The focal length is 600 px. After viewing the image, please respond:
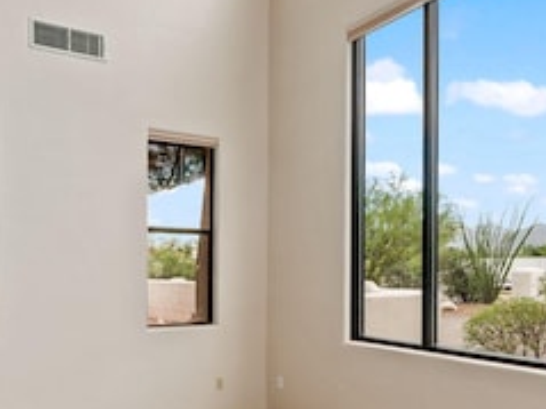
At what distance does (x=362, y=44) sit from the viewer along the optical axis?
199 inches

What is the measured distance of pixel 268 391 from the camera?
556 cm

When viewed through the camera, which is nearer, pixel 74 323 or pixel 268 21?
pixel 74 323

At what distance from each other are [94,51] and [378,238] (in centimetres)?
265

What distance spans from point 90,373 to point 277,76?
3163 mm

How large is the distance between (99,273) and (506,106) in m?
3.03

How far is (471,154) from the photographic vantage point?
167 inches

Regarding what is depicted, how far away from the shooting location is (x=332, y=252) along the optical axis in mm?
5014

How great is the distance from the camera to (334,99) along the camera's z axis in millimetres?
5162

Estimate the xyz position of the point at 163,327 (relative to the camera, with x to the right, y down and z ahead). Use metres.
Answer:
(-0.96, 1.06, 4.97)

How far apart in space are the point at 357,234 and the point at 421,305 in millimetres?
830

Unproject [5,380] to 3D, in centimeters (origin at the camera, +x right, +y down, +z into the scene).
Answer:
(-195, 128, 401)

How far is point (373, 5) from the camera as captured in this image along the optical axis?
4.84 m

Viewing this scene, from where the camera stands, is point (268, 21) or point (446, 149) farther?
point (268, 21)

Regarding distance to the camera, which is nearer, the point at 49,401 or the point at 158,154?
the point at 49,401

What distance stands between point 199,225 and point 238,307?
835 millimetres

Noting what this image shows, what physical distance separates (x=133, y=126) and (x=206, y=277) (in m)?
1.48

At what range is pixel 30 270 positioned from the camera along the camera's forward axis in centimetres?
422

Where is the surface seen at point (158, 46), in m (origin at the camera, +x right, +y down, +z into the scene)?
(-1.01, -1.30, 5.17)

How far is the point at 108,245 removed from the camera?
4666 mm

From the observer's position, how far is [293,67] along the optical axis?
5.63 m
